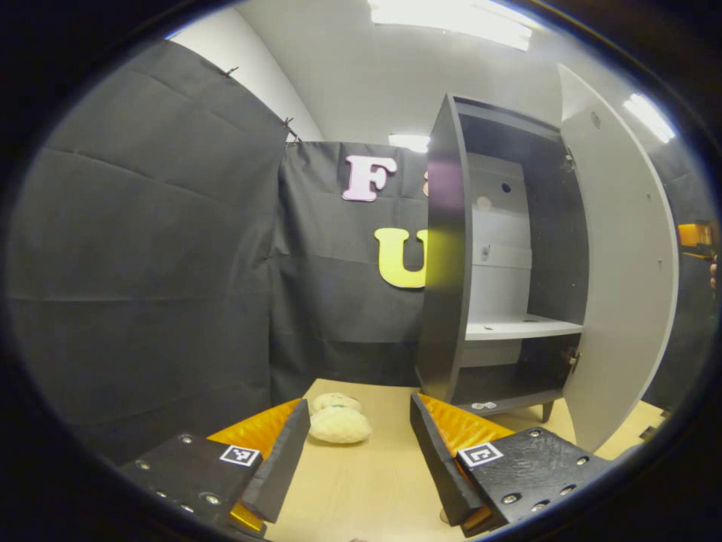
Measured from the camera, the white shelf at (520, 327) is 46.6 cm away.
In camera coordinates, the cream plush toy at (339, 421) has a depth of 44.9 cm.
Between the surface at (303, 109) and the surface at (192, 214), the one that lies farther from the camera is the surface at (303, 109).
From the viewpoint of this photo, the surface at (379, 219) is 121.5 cm away.
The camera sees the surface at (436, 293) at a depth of 60.9 cm.
